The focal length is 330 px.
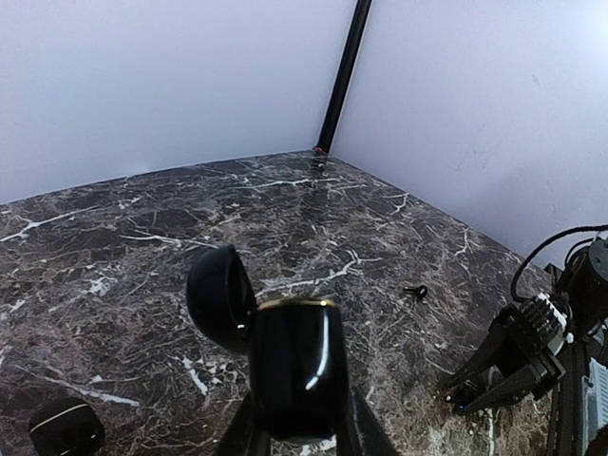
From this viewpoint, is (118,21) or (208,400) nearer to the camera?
(208,400)

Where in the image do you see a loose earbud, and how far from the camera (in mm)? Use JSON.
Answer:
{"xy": [415, 292], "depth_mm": 416}

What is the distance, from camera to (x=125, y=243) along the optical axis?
359 mm

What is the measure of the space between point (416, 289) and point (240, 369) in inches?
10.35

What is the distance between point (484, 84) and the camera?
0.645 meters

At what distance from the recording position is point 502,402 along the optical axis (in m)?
0.240

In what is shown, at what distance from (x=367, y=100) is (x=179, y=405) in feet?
2.871

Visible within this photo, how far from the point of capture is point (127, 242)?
36.2 cm

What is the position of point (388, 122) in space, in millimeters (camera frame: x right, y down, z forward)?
(253, -297, 844)

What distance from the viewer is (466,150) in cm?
72.2

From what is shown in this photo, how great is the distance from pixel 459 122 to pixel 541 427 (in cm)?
69.3

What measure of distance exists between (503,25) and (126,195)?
87.9 cm

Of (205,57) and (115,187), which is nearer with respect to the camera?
(115,187)

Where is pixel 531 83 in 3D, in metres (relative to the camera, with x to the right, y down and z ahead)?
(0.546, -0.340, 0.567)

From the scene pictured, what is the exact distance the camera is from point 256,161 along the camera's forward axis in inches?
27.74

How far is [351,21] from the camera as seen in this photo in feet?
2.601

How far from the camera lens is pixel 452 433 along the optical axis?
0.232 metres

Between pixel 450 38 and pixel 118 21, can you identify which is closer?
pixel 118 21
